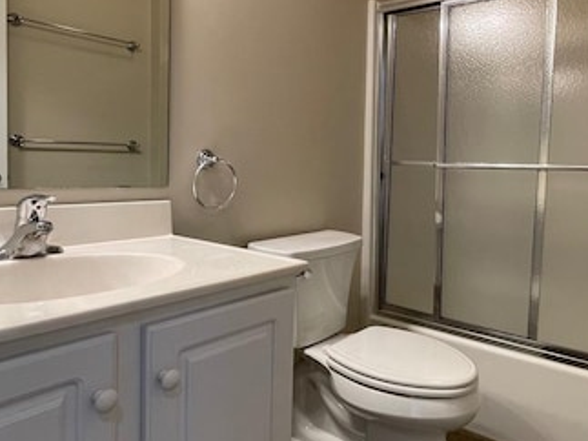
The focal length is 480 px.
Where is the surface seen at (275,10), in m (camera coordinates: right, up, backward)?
(-0.05, 0.74, -1.65)

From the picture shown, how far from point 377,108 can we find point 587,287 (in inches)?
45.6

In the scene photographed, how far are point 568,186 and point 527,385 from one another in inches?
33.4

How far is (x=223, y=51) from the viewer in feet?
4.98

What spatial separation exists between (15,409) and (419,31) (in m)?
1.94

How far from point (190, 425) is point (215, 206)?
0.78 meters

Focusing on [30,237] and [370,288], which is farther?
[370,288]

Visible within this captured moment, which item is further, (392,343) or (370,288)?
(370,288)

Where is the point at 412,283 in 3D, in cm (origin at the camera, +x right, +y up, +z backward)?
(56, -28, -218)

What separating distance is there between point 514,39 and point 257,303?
1.53 metres

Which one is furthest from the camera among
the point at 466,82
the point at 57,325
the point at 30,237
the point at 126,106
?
the point at 466,82

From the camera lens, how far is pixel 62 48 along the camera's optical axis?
1232 mm

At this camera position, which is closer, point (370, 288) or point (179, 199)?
point (179, 199)

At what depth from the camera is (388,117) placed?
208 centimetres

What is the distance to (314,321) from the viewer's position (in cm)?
161

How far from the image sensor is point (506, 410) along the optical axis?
175cm

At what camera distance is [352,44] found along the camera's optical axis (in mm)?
1981

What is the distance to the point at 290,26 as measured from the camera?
171 centimetres

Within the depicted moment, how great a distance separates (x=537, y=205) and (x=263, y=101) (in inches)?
47.3

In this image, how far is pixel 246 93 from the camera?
1597 mm

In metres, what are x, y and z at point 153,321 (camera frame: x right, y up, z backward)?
(-0.22, -0.16, -0.84)

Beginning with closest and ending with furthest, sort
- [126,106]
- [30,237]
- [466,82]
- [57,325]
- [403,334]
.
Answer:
1. [57,325]
2. [30,237]
3. [126,106]
4. [403,334]
5. [466,82]

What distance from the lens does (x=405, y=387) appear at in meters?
1.28
